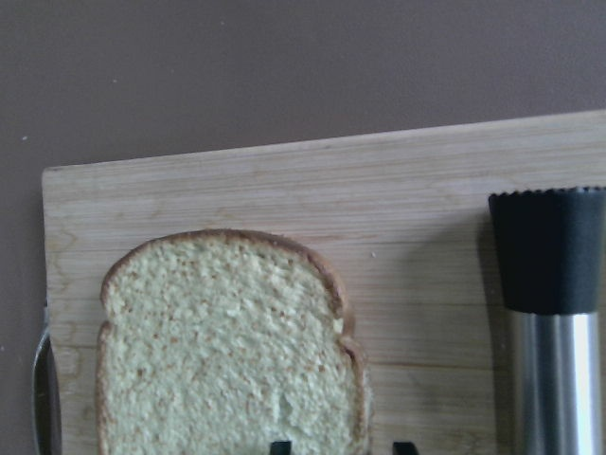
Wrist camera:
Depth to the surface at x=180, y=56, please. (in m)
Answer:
about 0.209 m
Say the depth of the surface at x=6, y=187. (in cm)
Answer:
about 24.1 cm
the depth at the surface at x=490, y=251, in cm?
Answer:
about 15.3 cm
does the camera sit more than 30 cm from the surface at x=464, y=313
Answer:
no
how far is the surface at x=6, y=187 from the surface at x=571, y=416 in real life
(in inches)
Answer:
about 11.0 in
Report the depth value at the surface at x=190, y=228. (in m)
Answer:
about 0.188 m
